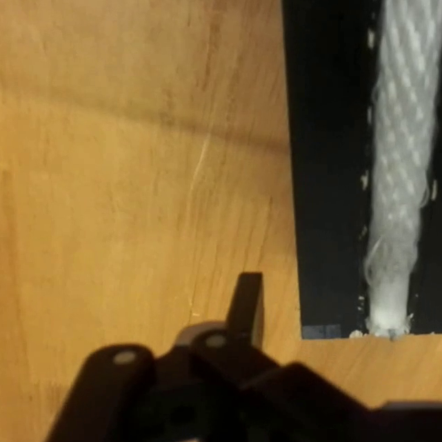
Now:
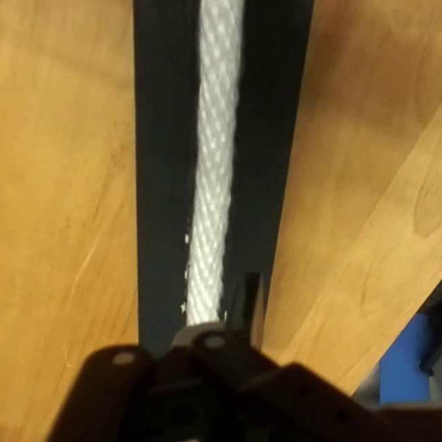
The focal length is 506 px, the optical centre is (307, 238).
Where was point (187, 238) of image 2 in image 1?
[371, 41]
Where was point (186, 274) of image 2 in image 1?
[369, 118]
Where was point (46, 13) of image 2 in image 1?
out of view
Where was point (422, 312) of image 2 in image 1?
out of view
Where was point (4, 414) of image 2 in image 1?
hidden
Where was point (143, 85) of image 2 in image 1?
out of view
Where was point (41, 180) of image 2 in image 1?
[123, 30]
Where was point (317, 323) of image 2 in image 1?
out of view
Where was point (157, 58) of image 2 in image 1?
out of view
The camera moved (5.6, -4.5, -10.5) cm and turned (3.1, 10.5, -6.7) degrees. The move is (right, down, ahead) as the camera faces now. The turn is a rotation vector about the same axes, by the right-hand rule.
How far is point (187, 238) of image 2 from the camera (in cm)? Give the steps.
Match in image 1: (371, 41)
Lens distortion: small
Corrected for the turn = (371, 41) rotated by (-3.1, -10.5, 6.7) degrees = (298, 77)
Disparity in y = 77 - 238 = -161 px
Pixels from centre = 77 - 238 = -161 px
Depth = (focal length * move down - pixels from centre * move ahead) / disparity = (506 * (-4.5) - (-161) * (-10.5)) / (-161) = (-2277 - 1690.5) / (-161) = -3967.5 / (-161) = 24.6 cm
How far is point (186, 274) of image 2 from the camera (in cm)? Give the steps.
Match in image 1: (369, 118)
Lens distortion: small
Corrected for the turn = (369, 118) rotated by (-3.1, -10.5, 6.7) degrees = (288, 150)
Disparity in y = 150 - 274 = -124 px
Pixels from centre = 150 - 238 = -88 px
Depth = (focal length * move down - pixels from centre * move ahead) / disparity = (506 * (-4.5) - (-88) * (-10.5)) / (-124) = (-2277 - 924) / (-124) = -3201 / (-124) = 25.8 cm
